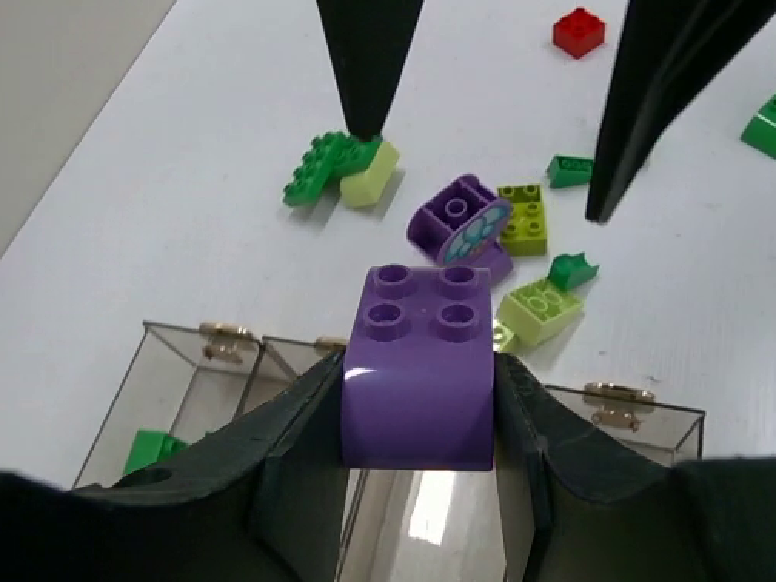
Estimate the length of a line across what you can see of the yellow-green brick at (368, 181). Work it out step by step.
Real span ≈ 5.4 cm
Edges: (345, 203), (398, 154)
Span in pixels = sqrt((398 - 345)^2 + (203 - 154)^2) = 72 px
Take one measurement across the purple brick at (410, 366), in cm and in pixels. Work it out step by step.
Real span ≈ 3.0 cm
Edges: (346, 366), (492, 368)
Span in pixels = sqrt((492 - 346)^2 + (368 - 366)^2) = 146 px
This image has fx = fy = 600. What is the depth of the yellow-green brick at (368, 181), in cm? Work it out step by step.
Distance from the camera = focal length * real span / span in pixels = 600 * 5.4 / 72 = 45.0 cm
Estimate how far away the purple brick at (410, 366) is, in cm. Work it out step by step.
Distance from the camera = focal length * real span / span in pixels = 600 * 3.0 / 146 = 12.3 cm
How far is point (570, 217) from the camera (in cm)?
43.0
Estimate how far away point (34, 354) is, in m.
0.433
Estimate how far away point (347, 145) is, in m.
0.453
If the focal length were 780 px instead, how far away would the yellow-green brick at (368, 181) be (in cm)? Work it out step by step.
Distance from the camera = focal length * real span / span in pixels = 780 * 5.4 / 72 = 58.5 cm
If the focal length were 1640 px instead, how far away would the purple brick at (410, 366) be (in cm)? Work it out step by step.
Distance from the camera = focal length * real span / span in pixels = 1640 * 3.0 / 146 = 33.7 cm
